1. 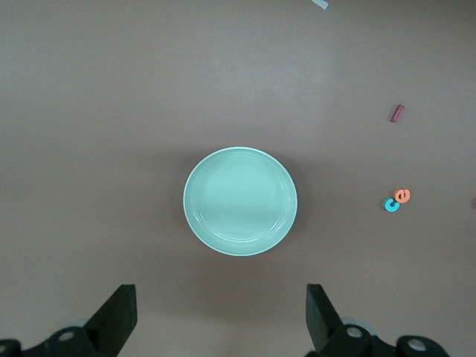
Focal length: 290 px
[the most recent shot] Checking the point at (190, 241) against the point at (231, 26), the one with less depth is the point at (231, 26).
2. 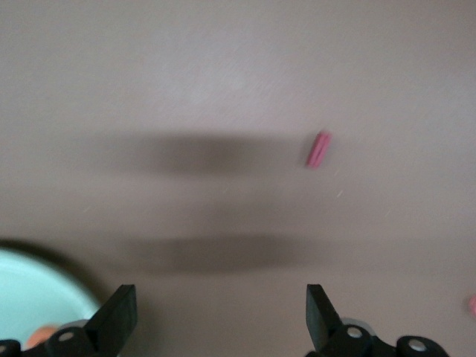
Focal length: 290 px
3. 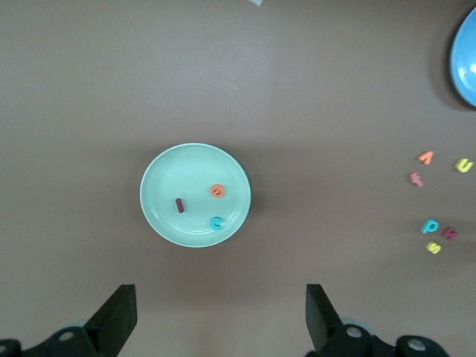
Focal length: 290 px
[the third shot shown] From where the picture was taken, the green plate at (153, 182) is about 52 centimetres away.
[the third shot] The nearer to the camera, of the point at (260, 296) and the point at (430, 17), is the point at (430, 17).
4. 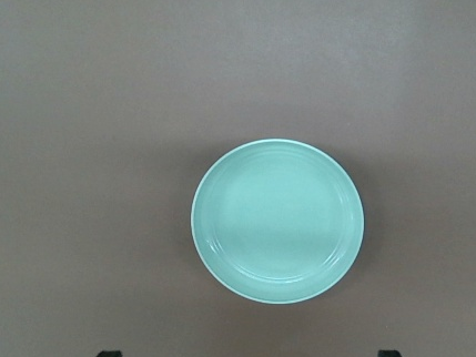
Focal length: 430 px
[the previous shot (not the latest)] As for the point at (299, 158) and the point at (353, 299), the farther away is the point at (353, 299).
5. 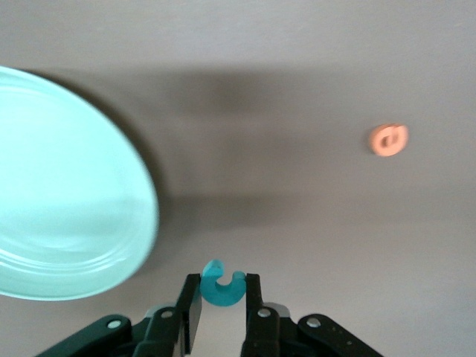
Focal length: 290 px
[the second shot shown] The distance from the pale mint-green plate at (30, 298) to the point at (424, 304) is 34 centimetres.
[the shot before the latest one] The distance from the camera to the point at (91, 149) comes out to 53 centimetres.
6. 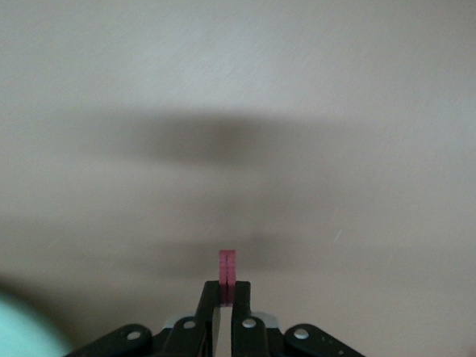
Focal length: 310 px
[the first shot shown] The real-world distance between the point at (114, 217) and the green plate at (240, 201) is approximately 24 centimetres.
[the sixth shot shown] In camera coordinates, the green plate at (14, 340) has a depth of 23 centimetres.
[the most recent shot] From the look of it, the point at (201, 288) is 23 centimetres from the camera.
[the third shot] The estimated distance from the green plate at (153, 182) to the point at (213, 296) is 28 centimetres.
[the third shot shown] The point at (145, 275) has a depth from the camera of 58 centimetres.
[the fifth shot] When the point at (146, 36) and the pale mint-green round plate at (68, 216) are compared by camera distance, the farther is the pale mint-green round plate at (68, 216).
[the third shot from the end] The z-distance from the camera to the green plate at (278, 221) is 51 centimetres.
